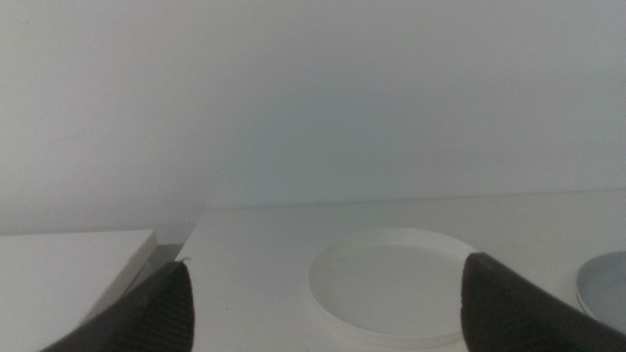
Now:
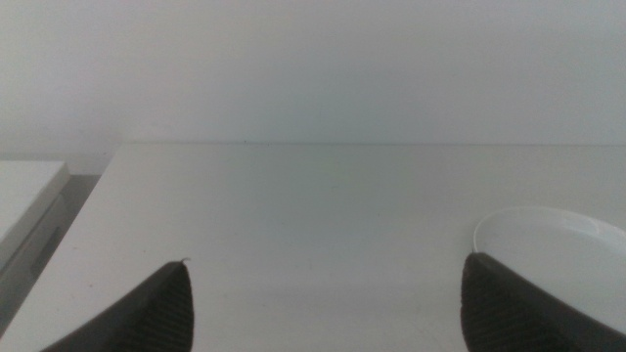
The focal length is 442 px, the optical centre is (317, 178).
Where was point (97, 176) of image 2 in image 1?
[183, 243]
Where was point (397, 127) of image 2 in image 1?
[473, 180]
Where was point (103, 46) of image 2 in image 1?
[189, 122]
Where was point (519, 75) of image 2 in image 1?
[601, 117]
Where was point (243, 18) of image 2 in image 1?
[313, 86]
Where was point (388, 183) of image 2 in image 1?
[470, 235]
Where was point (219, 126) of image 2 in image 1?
[294, 190]
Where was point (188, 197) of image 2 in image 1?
[266, 256]
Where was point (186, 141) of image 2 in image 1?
[263, 206]
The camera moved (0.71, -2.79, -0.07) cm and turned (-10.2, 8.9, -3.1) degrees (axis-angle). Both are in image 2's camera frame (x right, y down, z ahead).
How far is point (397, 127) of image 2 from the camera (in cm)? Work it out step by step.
Same point in image 1: (473, 180)
Lens distortion: small
With the camera's turn undone = (473, 180) rotated by (10.2, -8.9, 3.1) degrees = (402, 108)
Shift in y = 108 - 127 = -19 px
Pixels from centre = 108 - 178 = -70 px
Depth = (focal length · move down - pixels from centre · move ahead) / shift = (442 · (-2.79) - (-70) · (-0.07)) / (-19) = (-1233.18 - 4.9) / (-19) = -1238.08 / (-19) = 65.2 cm
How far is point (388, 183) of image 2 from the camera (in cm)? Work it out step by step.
Same point in image 1: (470, 235)
Lens distortion: small
With the camera's turn undone = (470, 235) rotated by (10.2, -8.9, 3.1) degrees = (394, 161)
Shift in y = 161 - 183 = -22 px
Pixels from centre = 161 - 178 = -17 px
Depth = (focal length · move down - pixels from centre · move ahead) / shift = (442 · (-2.79) - (-17) · (-0.07)) / (-22) = (-1233.18 - 1.19) / (-22) = -1234.37 / (-22) = 56.1 cm
